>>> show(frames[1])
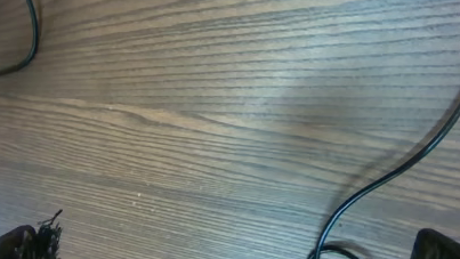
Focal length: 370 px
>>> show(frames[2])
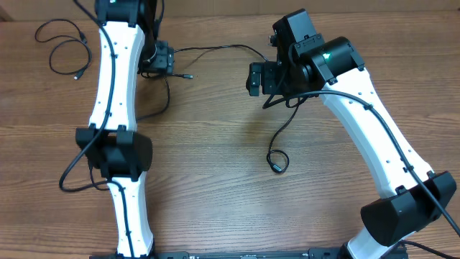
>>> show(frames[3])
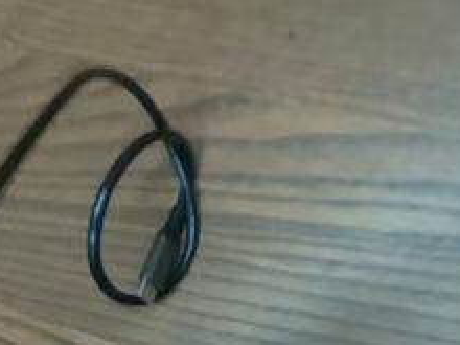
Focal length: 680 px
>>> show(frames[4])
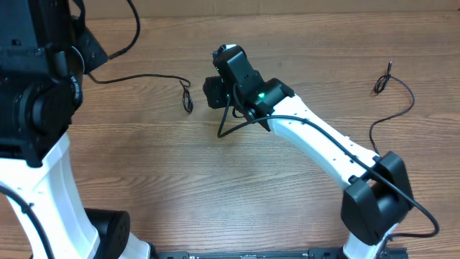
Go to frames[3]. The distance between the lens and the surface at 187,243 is 0.285 m.
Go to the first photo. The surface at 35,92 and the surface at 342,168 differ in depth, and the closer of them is the surface at 342,168.
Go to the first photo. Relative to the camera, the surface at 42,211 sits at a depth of 0.397 m.
